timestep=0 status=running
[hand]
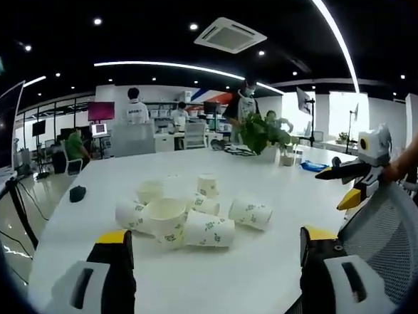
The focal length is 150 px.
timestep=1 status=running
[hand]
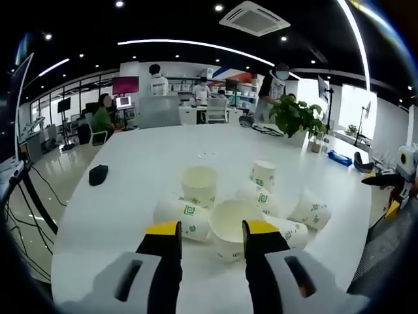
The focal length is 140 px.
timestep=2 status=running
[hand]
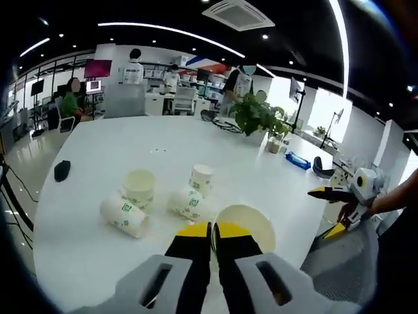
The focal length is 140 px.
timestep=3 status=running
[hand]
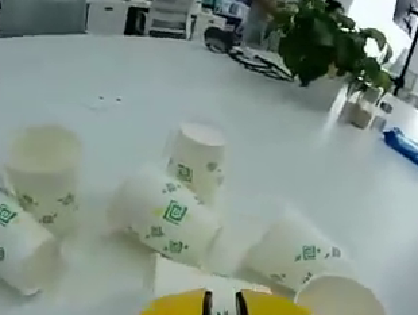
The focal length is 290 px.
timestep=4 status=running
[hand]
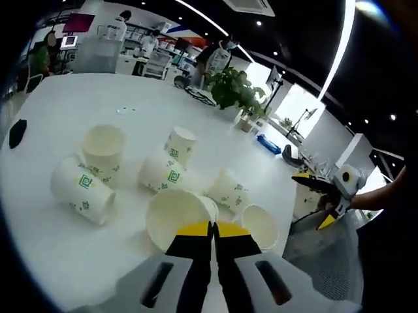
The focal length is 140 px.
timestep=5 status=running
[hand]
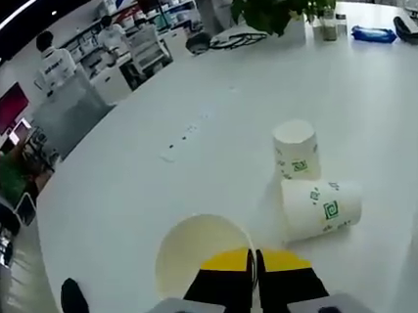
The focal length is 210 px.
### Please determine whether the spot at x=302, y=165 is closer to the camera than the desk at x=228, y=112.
yep

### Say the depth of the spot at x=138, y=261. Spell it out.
one foot

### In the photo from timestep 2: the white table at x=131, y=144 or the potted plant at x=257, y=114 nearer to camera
the white table

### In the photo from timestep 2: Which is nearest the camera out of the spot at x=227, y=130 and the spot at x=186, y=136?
the spot at x=186, y=136

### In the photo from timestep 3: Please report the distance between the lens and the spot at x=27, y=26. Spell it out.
four feet

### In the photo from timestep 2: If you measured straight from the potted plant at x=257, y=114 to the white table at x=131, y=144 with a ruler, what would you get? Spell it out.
two feet

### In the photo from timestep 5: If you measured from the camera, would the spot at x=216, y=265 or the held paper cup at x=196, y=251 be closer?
the spot at x=216, y=265

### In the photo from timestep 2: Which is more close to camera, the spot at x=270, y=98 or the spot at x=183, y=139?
the spot at x=183, y=139

